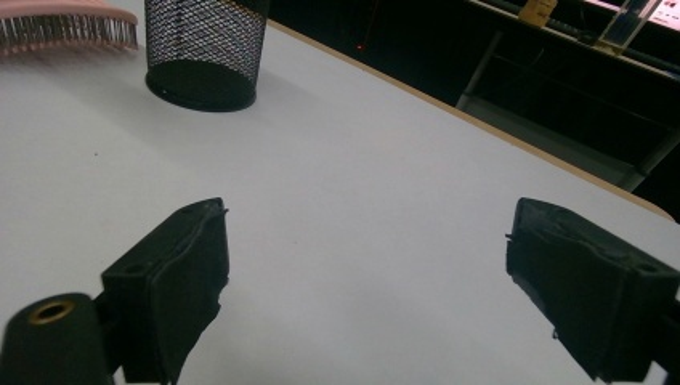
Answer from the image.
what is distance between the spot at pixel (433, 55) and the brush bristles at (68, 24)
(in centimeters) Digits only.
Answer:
156.9
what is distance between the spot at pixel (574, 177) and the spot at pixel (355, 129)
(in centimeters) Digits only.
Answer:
25.2
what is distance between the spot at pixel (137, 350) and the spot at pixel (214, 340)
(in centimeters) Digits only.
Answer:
7.3
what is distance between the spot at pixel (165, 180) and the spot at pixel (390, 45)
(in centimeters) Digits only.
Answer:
185.9
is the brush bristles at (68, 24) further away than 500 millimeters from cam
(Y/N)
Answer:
N
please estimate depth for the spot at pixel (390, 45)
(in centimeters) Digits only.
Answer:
183.9
